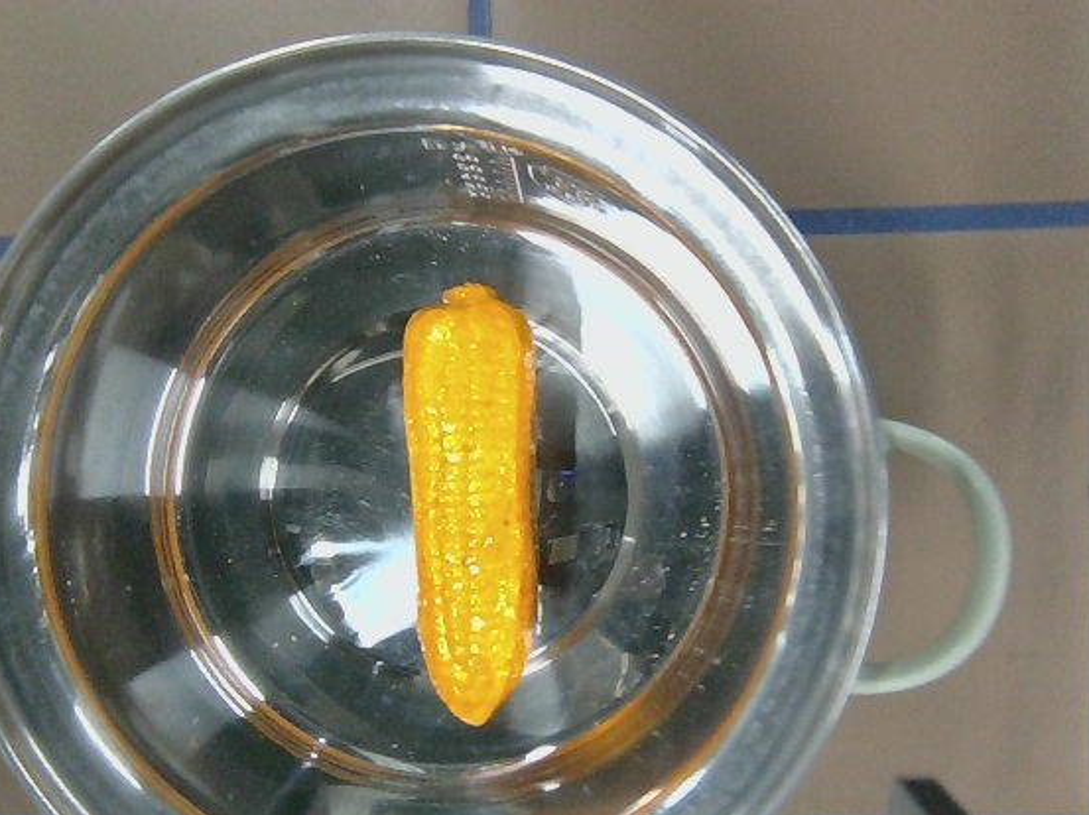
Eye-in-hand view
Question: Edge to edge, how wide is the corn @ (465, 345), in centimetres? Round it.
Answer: 4 centimetres

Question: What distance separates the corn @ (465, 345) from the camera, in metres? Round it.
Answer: 0.27 metres

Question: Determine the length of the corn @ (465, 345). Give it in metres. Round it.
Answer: 0.14 metres

